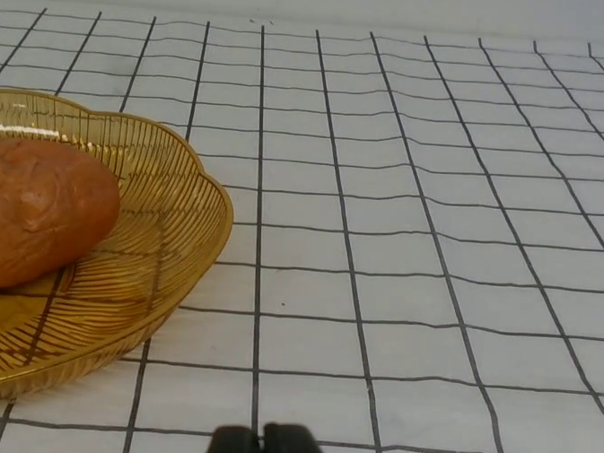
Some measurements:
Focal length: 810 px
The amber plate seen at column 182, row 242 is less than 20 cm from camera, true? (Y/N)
N

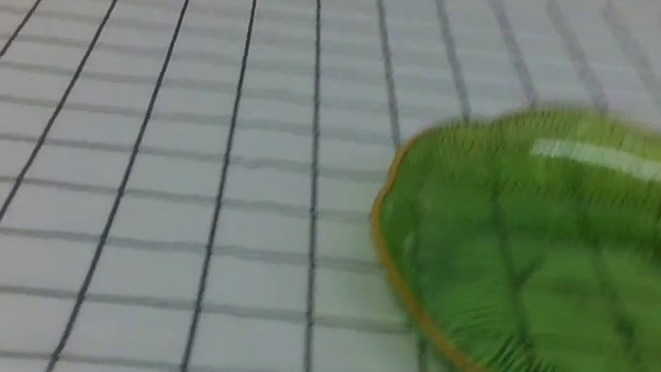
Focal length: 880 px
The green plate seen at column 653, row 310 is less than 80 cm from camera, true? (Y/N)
Y

